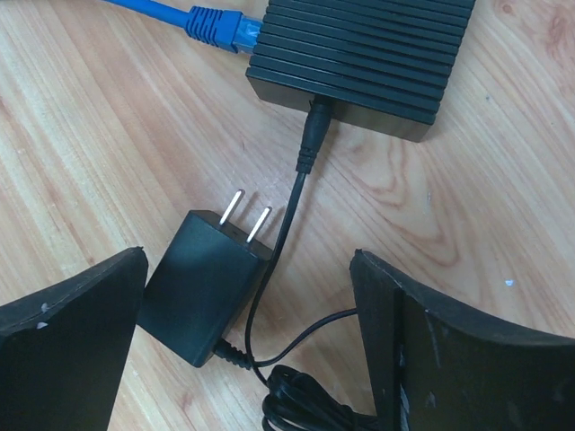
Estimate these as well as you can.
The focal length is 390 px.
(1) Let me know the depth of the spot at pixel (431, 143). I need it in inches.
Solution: 5.9 inches
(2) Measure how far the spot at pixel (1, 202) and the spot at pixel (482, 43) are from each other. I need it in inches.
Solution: 8.8 inches
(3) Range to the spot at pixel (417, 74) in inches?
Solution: 4.9 inches
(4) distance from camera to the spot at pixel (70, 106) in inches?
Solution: 6.8 inches
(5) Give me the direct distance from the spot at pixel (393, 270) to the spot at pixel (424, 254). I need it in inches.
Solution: 1.4 inches
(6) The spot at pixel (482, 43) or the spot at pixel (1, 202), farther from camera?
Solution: The spot at pixel (1, 202)
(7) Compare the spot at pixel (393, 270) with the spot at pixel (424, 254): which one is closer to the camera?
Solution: The spot at pixel (393, 270)
